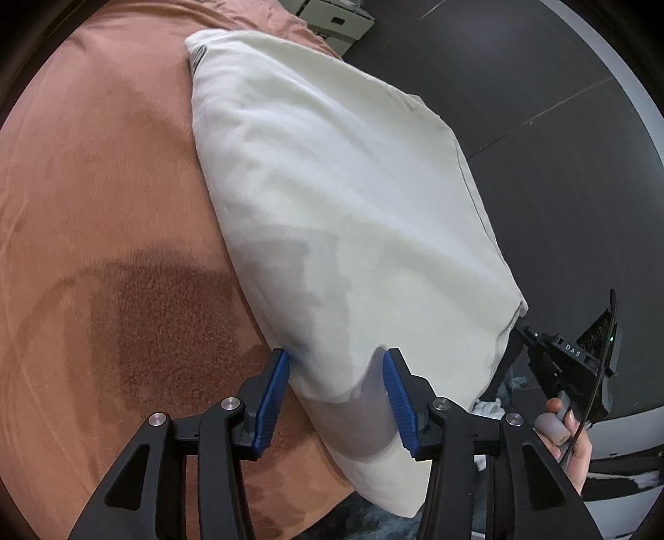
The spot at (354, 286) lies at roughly 122 millimetres from the camera.
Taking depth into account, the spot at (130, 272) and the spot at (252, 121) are 102 millimetres apart.
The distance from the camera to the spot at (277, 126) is 117 millimetres.
